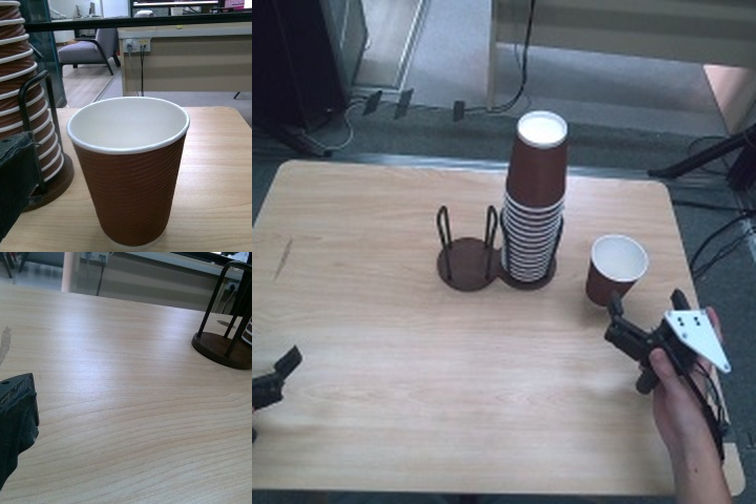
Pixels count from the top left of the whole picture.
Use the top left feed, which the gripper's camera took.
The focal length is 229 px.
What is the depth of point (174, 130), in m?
0.182
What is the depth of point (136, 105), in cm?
20.4
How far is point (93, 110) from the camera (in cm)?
19.4
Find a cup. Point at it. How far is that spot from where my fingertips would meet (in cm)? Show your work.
Where the fingertips would meet: at (148, 139), depth ≈ 11.2 cm
Cup: at (129, 173), depth ≈ 14.0 cm
Ahead = object depth − fingertip depth = 14.0 − 11.2 = 2.8 cm
Right of the fingertips ≈ -0.9 cm
Down from the fingertips ≈ 2.3 cm
Distance = √(ahead² + right² + down²) = √(2.8² + (-0.9)² + 2.3²) = 3.7 cm
